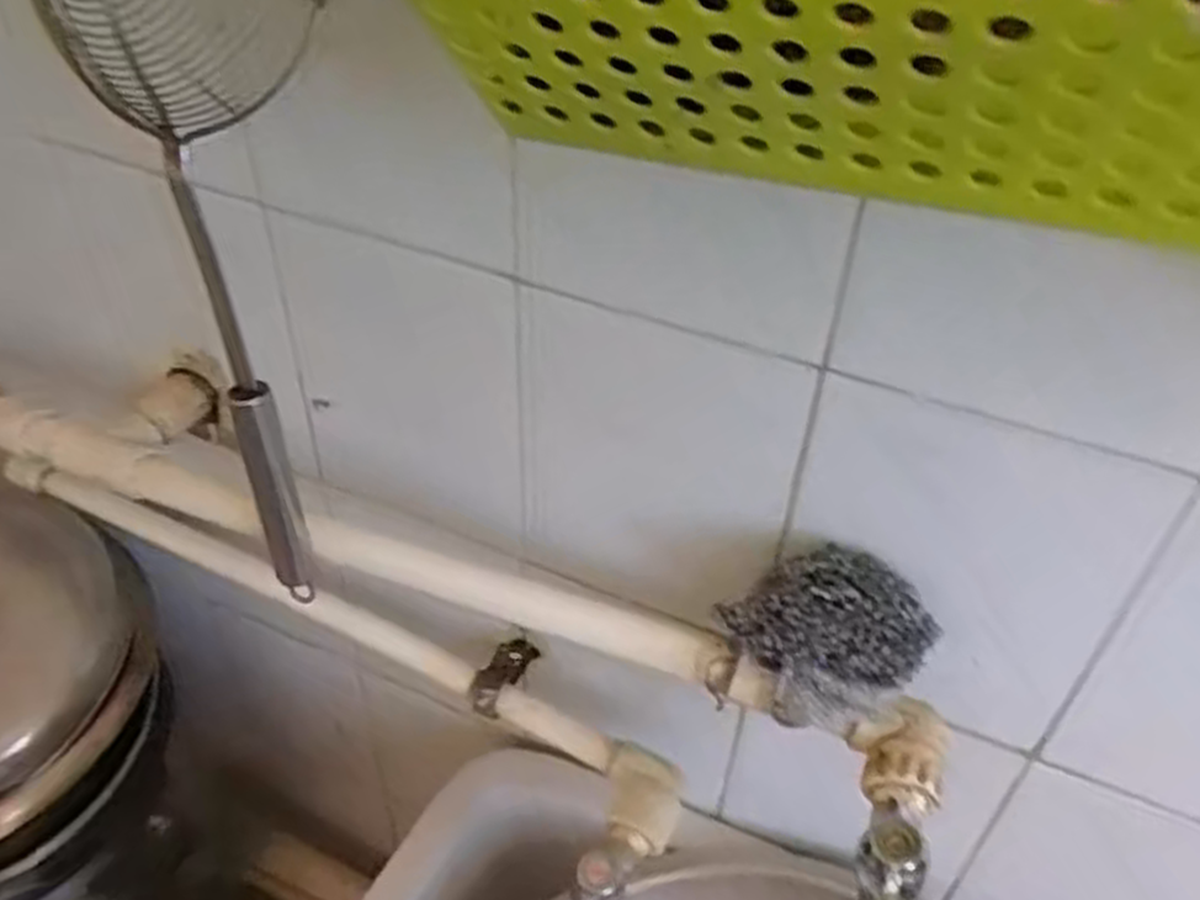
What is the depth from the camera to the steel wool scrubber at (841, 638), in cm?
46.4
